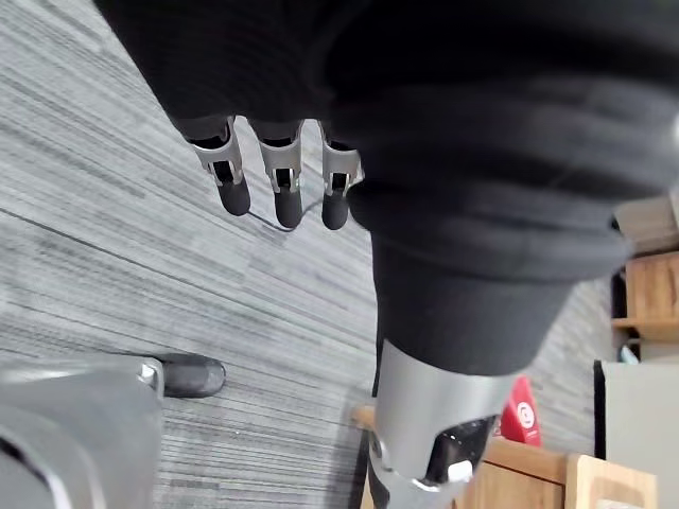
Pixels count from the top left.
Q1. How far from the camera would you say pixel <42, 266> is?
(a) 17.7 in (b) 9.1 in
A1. a

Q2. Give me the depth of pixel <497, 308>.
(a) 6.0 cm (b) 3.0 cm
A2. a

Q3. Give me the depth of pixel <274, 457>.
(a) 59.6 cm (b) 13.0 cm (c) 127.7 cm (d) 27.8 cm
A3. a

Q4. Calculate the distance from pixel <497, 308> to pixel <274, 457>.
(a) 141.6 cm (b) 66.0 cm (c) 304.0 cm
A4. b

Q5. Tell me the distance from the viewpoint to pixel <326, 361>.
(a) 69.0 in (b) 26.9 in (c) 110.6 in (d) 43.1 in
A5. b

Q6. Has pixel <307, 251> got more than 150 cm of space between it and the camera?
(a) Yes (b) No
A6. b

